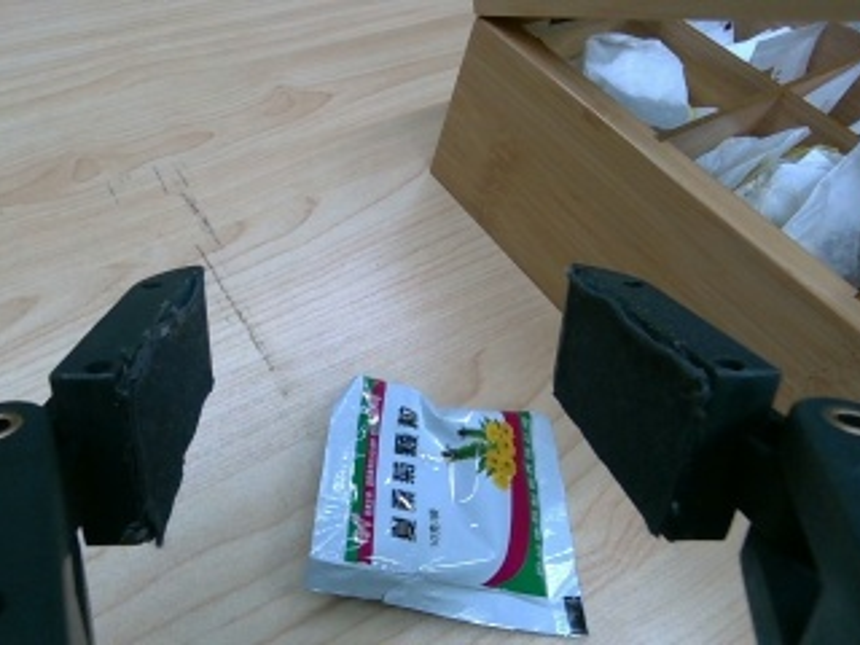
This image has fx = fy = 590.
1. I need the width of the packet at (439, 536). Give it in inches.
3.1 in
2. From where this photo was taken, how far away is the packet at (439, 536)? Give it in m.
0.164 m
